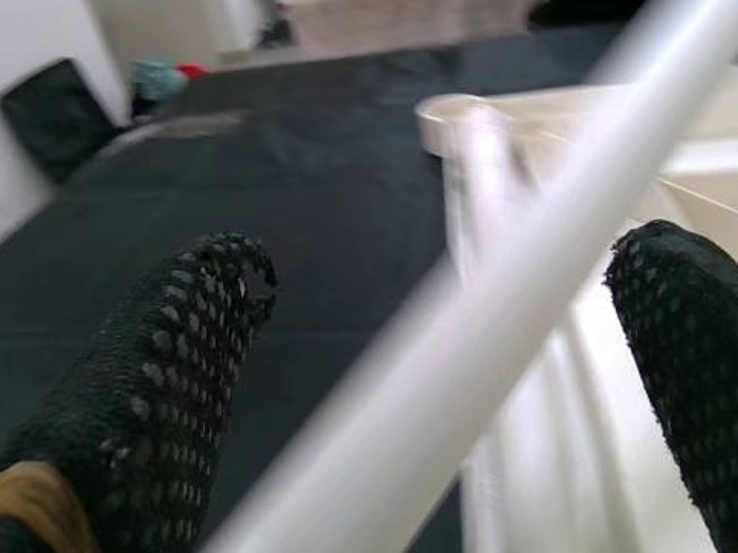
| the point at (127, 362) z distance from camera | 6.6 cm |
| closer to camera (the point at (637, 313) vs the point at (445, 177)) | the point at (637, 313) |
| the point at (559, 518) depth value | 19.0 cm |
